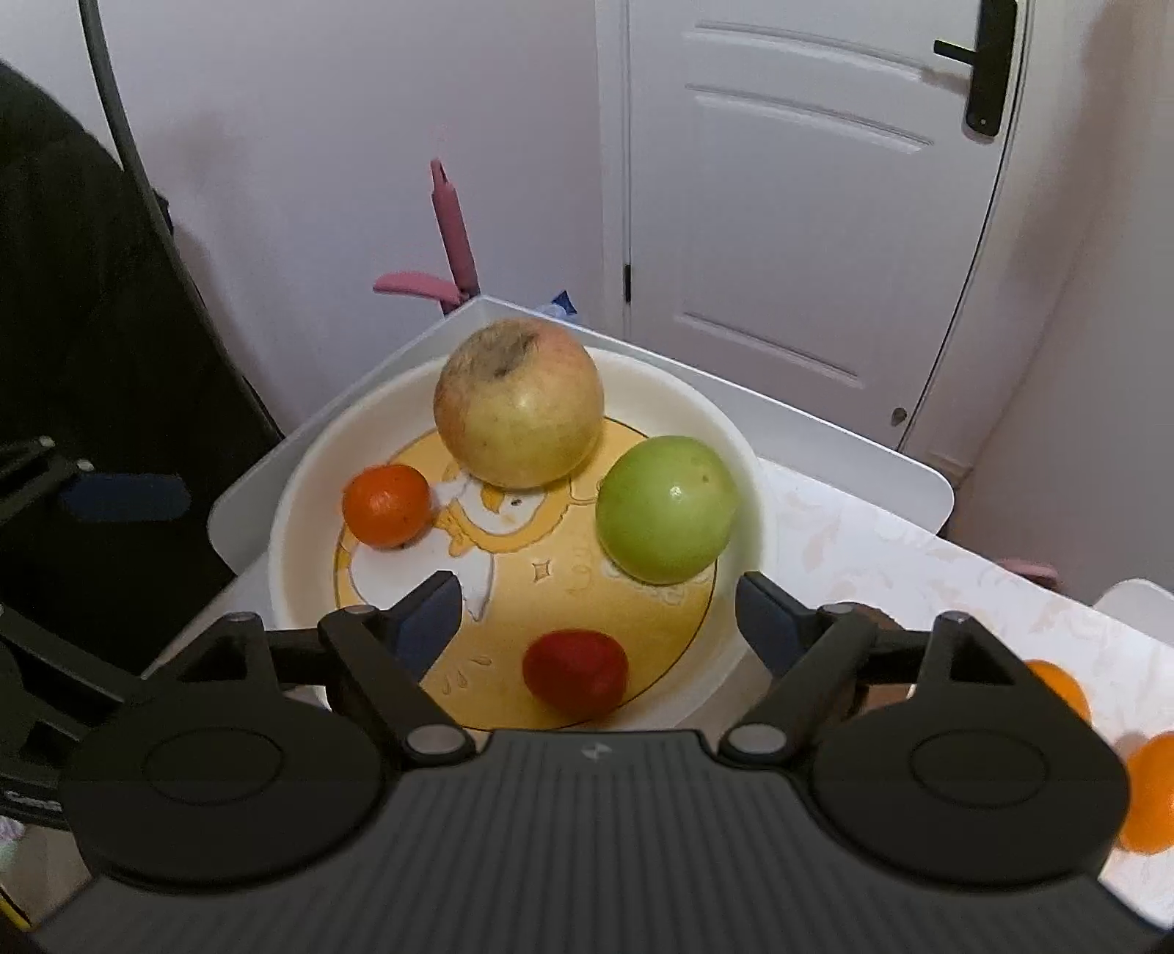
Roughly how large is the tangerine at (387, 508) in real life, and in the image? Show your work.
Real size: about 3.5 cm
Edge pixels: (382, 464), (393, 549)
Size in the image = sqrt((393 - 382)^2 + (549 - 464)^2) = 86 px
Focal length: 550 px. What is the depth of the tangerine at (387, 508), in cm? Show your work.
Distance from the camera = focal length * real size / size in the image = 550 * 3.5 / 86 = 22.4 cm
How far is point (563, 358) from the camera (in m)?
0.215
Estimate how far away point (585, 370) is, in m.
0.220
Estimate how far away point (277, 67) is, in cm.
46.2
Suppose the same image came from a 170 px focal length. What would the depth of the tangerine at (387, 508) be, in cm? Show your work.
Distance from the camera = focal length * real size / size in the image = 170 * 3.5 / 86 = 6.9 cm
